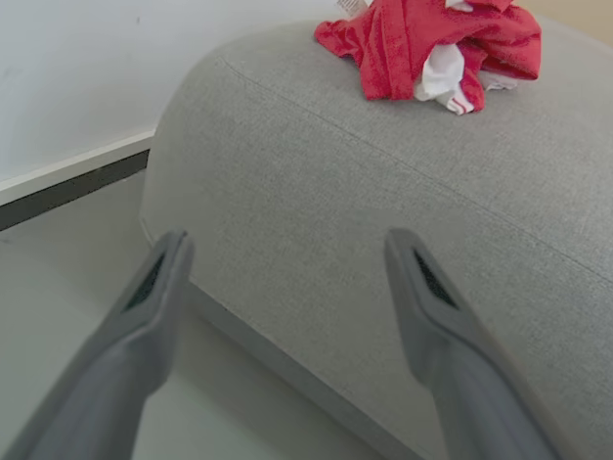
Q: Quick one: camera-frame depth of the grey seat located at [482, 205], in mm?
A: 355
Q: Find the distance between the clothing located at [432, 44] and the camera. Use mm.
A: 372
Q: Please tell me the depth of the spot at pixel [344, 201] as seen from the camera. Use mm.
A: 375
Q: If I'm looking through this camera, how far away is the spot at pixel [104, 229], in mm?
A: 655
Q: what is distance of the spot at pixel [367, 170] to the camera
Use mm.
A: 372
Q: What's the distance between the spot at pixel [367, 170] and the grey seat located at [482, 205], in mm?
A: 88
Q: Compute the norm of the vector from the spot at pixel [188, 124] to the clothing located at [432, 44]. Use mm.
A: 220
